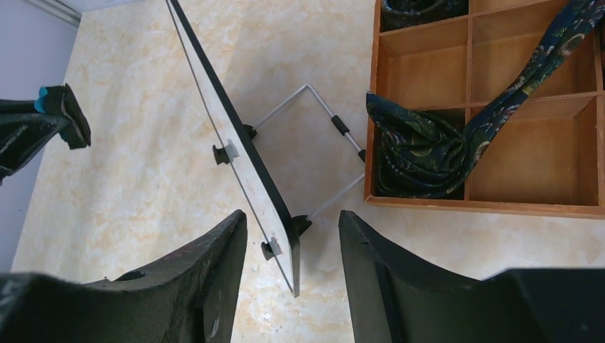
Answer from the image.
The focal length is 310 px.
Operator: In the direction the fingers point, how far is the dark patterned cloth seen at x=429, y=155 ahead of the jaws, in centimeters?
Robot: 9.2 centimeters
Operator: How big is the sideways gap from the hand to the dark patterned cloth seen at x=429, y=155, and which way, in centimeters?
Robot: right: 10.8 centimeters
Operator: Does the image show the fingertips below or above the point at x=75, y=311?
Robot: above
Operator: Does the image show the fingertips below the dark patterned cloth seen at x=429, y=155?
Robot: yes
